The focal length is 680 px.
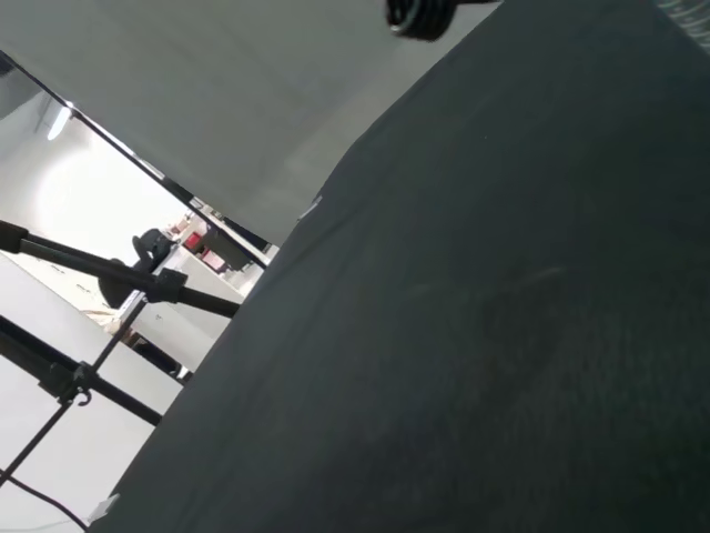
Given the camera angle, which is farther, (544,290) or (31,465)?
(31,465)

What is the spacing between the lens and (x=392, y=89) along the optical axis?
1.908 metres

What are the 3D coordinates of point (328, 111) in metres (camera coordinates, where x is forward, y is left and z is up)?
(2.042, 0.088, 0.470)

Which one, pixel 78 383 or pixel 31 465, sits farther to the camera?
pixel 31 465

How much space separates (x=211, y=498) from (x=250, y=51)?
5.660 feet

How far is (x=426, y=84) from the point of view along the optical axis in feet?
2.615

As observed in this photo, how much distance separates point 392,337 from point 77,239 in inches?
328.35

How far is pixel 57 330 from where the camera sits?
255.1 centimetres

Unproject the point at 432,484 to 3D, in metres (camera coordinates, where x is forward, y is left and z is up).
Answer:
(0.211, -0.023, -0.067)

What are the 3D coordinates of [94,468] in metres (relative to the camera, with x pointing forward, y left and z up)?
(2.135, 0.821, -0.627)

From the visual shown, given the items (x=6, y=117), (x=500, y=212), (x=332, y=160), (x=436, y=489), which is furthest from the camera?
(x=6, y=117)

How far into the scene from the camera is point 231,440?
42.0 centimetres

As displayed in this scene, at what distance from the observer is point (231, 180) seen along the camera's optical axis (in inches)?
97.66

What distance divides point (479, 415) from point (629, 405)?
0.191 ft

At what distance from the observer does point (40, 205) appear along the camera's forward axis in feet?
26.196

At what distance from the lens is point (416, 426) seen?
9.61 inches

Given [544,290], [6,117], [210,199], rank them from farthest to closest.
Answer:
[6,117], [210,199], [544,290]

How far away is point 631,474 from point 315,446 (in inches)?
6.99

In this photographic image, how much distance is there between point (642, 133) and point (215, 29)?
1.802 meters

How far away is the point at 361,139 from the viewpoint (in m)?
0.926

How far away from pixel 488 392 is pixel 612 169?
10.5 centimetres

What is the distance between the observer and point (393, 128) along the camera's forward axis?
0.772 metres

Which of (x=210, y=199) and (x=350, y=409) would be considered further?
(x=210, y=199)
